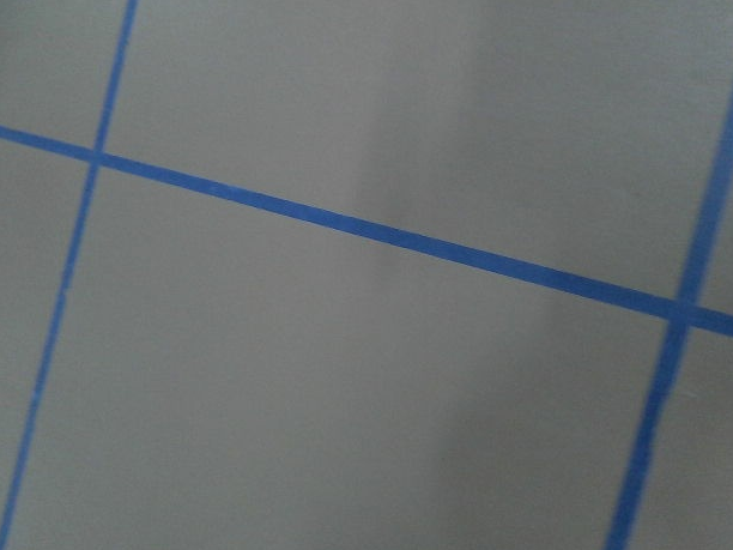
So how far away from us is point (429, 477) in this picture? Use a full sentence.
Point (429, 477) lies at roughly 312 millimeters from the camera.
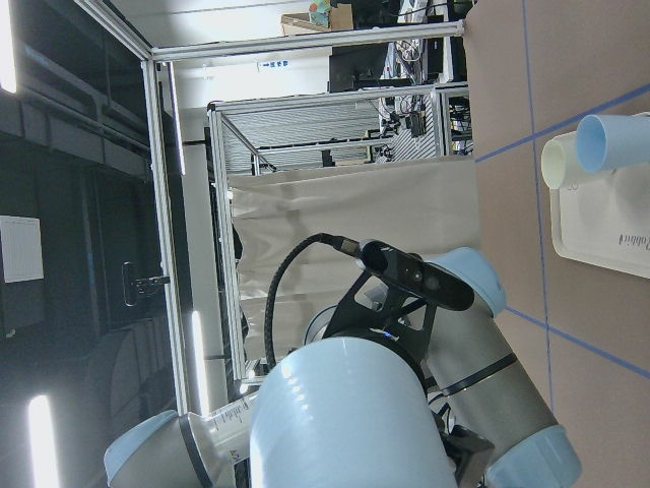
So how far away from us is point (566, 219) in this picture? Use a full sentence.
Point (566, 219) lies at roughly 864 millimeters from the camera.
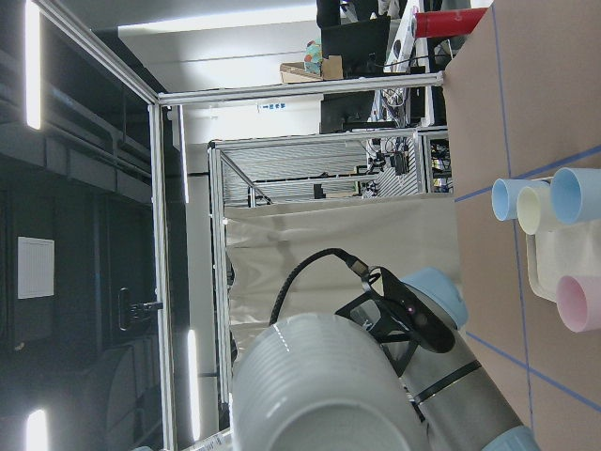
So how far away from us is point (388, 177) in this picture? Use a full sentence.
Point (388, 177) lies at roughly 2603 millimeters from the camera.
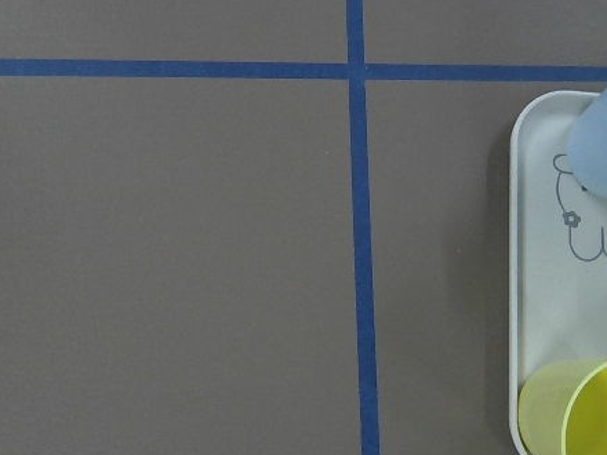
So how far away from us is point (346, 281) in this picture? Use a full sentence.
Point (346, 281) lies at roughly 356 millimeters from the camera.
